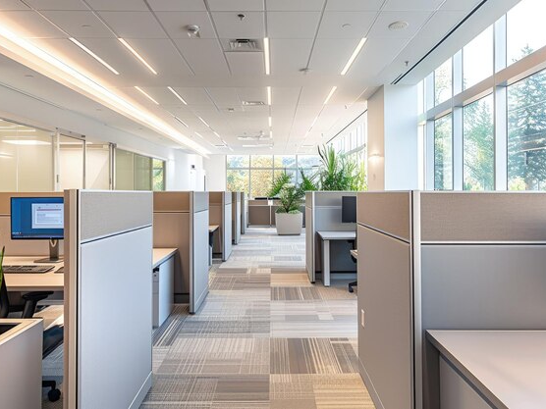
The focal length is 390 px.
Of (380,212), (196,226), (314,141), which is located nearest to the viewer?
(380,212)

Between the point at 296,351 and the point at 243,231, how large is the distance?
7.19 metres

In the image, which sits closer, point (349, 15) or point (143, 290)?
point (143, 290)

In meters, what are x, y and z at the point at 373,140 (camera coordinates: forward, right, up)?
(6.79, 1.77, 1.12)

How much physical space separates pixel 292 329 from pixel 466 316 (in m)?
1.91

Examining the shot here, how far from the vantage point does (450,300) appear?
1.34 metres

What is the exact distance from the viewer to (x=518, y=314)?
1316mm

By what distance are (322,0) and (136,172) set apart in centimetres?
812

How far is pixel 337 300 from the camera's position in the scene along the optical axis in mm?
3875

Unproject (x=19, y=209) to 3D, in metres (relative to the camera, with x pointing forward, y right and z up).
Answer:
(2.61, -1.67, -0.03)

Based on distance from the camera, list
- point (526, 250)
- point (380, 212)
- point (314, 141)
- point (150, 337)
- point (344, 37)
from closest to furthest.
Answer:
point (526, 250)
point (380, 212)
point (150, 337)
point (344, 37)
point (314, 141)

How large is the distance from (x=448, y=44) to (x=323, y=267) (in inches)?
118

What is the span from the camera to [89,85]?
6019mm

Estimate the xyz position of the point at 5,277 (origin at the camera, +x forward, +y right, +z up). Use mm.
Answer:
(2213, -1493, -406)

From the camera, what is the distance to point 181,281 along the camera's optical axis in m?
3.66

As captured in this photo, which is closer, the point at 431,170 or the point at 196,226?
the point at 196,226

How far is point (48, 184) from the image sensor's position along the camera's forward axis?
634cm

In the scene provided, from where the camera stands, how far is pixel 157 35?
4.08 m

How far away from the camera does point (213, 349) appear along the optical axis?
8.78 ft

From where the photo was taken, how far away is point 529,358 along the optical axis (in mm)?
1074

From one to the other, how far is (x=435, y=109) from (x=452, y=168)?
0.98 m

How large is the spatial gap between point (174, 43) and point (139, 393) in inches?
142

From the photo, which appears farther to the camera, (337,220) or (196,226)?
(337,220)
